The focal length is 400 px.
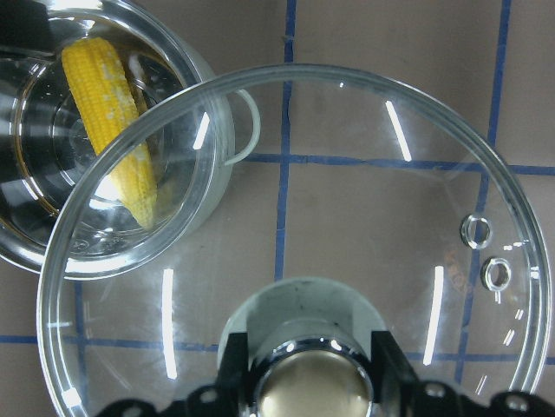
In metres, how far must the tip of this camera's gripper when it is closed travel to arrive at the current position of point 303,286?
0.028

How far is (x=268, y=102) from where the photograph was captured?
0.452m

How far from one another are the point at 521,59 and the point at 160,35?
38.7 cm

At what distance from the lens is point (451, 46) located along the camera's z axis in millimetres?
444

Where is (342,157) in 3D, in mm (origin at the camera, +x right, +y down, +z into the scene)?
(69, -55, 462)

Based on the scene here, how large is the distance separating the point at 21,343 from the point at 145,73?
0.369 m

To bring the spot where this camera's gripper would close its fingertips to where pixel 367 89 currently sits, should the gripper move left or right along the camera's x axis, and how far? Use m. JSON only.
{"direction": "right", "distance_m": 0.028}

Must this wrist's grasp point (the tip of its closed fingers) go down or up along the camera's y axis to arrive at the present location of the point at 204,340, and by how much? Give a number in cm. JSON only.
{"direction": "down", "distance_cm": 10.6}

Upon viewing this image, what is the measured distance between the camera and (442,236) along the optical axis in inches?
18.78

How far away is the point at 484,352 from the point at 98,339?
47.9 cm

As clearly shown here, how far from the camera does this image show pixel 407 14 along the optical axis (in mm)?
438

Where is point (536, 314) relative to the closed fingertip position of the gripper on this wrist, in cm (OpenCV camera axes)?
(11.5, -0.6, 3.7)

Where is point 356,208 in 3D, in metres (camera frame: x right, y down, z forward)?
(0.087, 0.004, 0.471)

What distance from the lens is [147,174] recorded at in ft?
1.194

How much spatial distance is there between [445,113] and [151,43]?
249mm

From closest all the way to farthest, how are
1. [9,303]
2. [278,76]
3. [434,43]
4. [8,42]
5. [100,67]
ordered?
1. [278,76]
2. [8,42]
3. [100,67]
4. [434,43]
5. [9,303]

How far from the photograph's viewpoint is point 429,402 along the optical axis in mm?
105

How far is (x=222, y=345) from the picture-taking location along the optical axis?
0.552 feet

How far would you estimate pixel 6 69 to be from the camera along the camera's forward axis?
35.6 cm

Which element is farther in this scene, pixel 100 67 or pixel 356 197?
pixel 356 197

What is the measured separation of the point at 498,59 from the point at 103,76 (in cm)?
41.4

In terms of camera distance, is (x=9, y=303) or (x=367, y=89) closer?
(x=367, y=89)

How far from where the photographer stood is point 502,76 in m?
0.449

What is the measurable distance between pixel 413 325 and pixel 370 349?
0.367 m

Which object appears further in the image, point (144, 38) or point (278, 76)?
point (144, 38)

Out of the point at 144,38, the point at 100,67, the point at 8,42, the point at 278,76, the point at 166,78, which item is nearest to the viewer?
the point at 278,76

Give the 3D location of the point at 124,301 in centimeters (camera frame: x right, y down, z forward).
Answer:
(-19.1, 11.5, 48.4)
